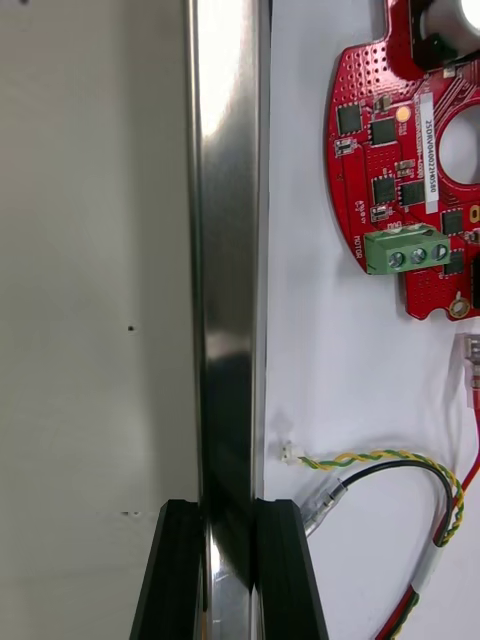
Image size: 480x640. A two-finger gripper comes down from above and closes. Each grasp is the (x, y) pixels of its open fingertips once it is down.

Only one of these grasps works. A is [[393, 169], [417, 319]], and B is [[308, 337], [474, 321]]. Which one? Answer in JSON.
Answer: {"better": "A", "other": "misses"}

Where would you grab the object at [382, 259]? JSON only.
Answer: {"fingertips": [[399, 195], [407, 297]]}

